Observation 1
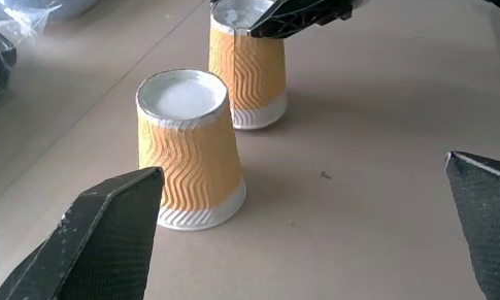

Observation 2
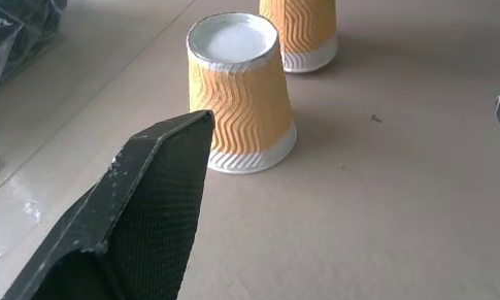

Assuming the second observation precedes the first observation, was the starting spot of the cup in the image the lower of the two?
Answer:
no
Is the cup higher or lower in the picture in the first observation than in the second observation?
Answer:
lower
